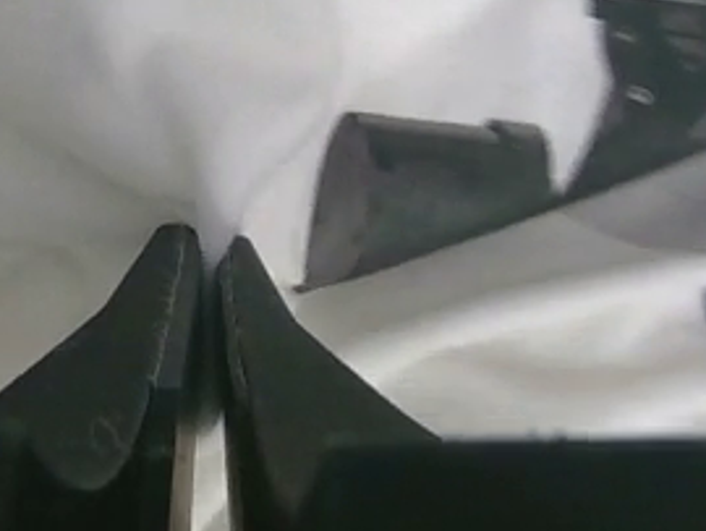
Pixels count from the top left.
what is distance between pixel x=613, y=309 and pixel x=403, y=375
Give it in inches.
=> about 1.7 in
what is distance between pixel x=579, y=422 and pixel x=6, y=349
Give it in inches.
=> about 4.1 in
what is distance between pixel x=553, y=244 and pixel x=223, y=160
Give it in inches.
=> about 2.7 in
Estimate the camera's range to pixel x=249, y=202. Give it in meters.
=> about 0.156 m
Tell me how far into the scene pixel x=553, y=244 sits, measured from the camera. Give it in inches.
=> about 7.5 in
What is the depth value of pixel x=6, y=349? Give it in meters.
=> about 0.145 m
